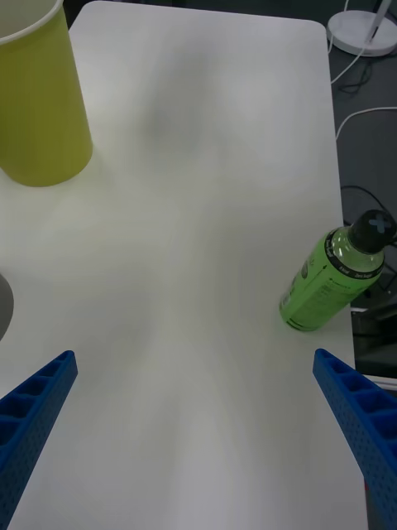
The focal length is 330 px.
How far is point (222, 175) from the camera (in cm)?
55.7
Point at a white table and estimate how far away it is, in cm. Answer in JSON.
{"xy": [207, 165], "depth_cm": 56.6}
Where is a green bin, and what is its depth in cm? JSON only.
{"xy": [41, 99], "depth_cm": 41.0}
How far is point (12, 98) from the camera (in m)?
0.385
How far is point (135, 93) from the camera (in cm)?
65.3
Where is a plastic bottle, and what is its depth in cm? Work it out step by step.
Pixel: (330, 277)
Opposite edges: (317, 244), (359, 294)
Apparent size = √((359 − 317)² + (294 − 244)²) = 65 px
True size ≈ 6.2 cm
Distance from the camera = focal length × true size ÷ apparent size = 330 × 6.2 ÷ 65 = 31.5 cm
